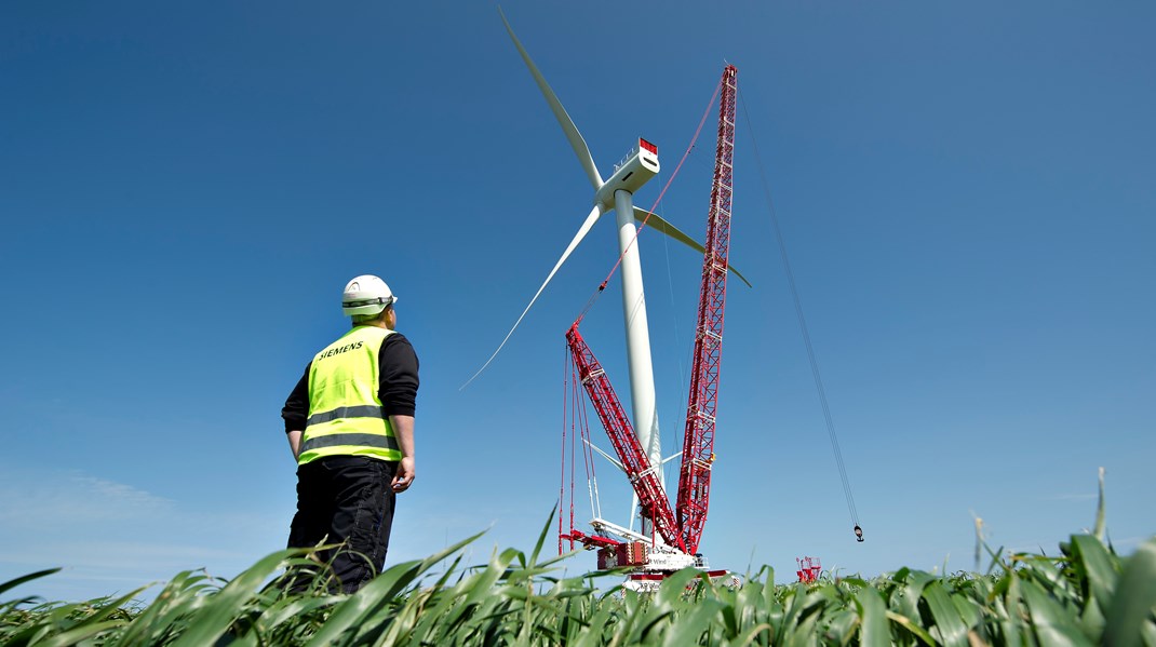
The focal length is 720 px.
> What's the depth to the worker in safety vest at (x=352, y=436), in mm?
3868 millimeters.
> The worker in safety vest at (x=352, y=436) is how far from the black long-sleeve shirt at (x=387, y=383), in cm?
33 centimeters.
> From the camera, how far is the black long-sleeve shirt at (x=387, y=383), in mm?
3955 millimeters.
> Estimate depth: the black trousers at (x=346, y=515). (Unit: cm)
371 centimeters.
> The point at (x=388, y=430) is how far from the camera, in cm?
396 centimeters.
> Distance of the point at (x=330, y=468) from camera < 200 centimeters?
No.
